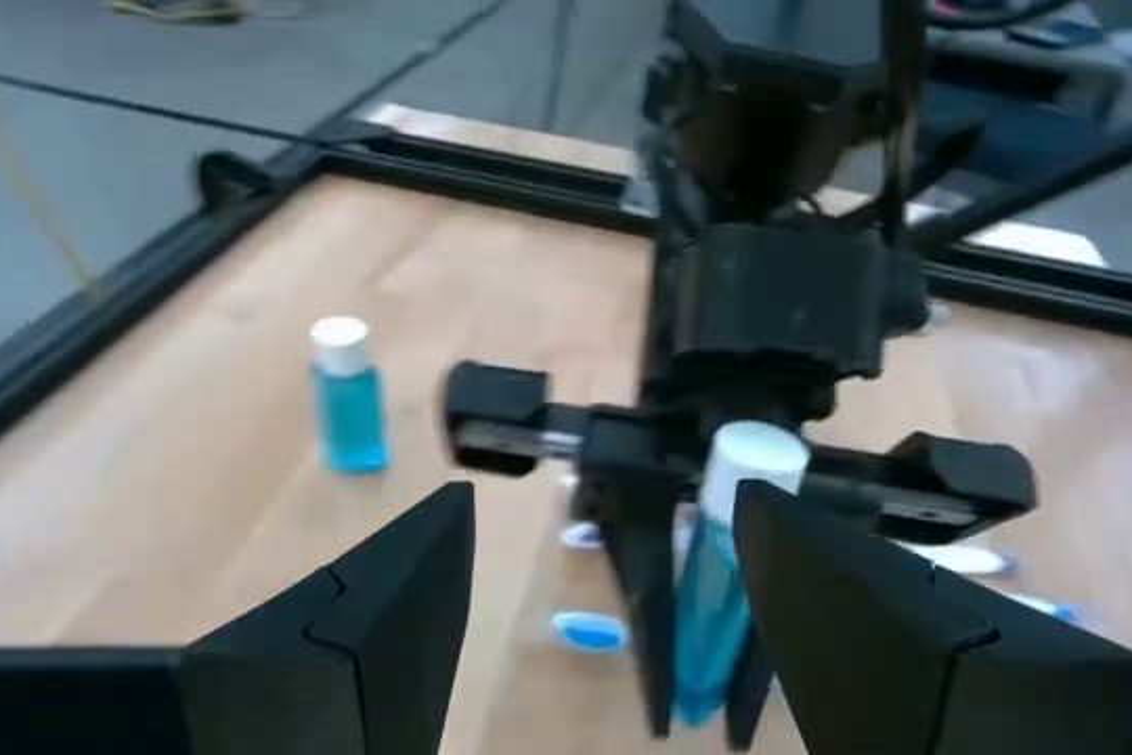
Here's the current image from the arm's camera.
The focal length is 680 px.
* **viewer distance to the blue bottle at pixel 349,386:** 33 centimeters
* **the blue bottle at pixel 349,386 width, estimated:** 3 centimeters
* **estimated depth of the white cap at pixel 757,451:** 16 centimeters
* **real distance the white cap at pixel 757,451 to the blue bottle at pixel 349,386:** 22 centimeters
